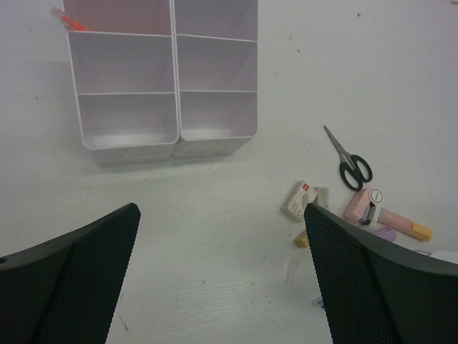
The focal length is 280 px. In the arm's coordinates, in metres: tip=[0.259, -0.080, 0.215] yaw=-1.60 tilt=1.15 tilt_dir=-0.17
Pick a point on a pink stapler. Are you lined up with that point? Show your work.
Pink stapler: at (365, 211)
Going straight down, the gripper lands at: (172, 241)
Offset right in the picture ≈ 0.283 m
Offset up in the picture ≈ 0.046 m
Picture right, in the arm's axes = (cos(yaw), sin(yaw)) = (cos(-1.60), sin(-1.60)) = (-0.029, -1.000)
Picture up, in the arm's axes = (-sin(yaw), cos(yaw)) = (1.000, -0.029)
Move = offset right · picture right + offset up · picture up = 0.283 · (-0.029, -1.000) + 0.046 · (1.000, -0.029) = (0.038, -0.284) m
Target = tip + move = (0.259, -0.080) + (0.038, -0.284) = (0.297, -0.364) m
Length of the move = √(0.038² + (-0.284)²) = 0.287 m
Lined up (within 0.02 m)? 0.287 ≥ 0.02, so no
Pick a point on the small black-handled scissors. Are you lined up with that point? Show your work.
Small black-handled scissors: at (348, 160)
Going straight down, the gripper lands at: (172, 241)
Offset right in the picture ≈ 0.276 m
Offset up in the picture ≈ 0.131 m
Picture right, in the arm's axes = (cos(yaw), sin(yaw)) = (cos(-1.60), sin(-1.60)) = (-0.029, -1.000)
Picture up, in the arm's axes = (-sin(yaw), cos(yaw)) = (1.000, -0.029)
Move = offset right · picture right + offset up · picture up = 0.276 · (-0.029, -1.000) + 0.131 · (1.000, -0.029) = (0.123, -0.280) m
Target = tip + move = (0.259, -0.080) + (0.123, -0.280) = (0.382, -0.360) m
Length of the move = √(0.123² + (-0.280)²) = 0.306 m
Lined up (within 0.02 m)? 0.306 ≥ 0.02, so no
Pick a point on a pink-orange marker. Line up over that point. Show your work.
Pink-orange marker: at (58, 13)
Going straight down, the gripper lands at: (172, 241)
Offset right in the picture ≈ -0.121 m
Offset up in the picture ≈ 0.178 m
Picture right, in the arm's axes = (cos(yaw), sin(yaw)) = (cos(-1.60), sin(-1.60)) = (-0.029, -1.000)
Picture up, in the arm's axes = (-sin(yaw), cos(yaw)) = (1.000, -0.029)
Move = offset right · picture right + offset up · picture up = -0.121 · (-0.029, -1.000) + 0.178 · (1.000, -0.029) = (0.182, 0.116) m
Target = tip + move = (0.259, -0.080) + (0.182, 0.116) = (0.441, 0.036) m
Length of the move = √(0.182² + 0.116²) = 0.216 m
Lined up already (within 0.02 m)? 0.216 ≥ 0.02, so no
